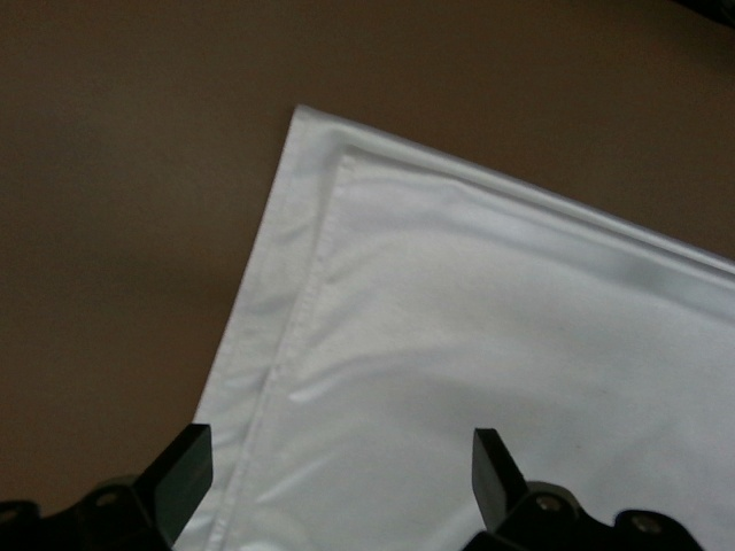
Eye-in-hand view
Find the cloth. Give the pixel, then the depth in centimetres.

x=517, y=323, 33 centimeters

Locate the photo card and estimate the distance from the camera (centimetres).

No photo card in view, so I can't say.

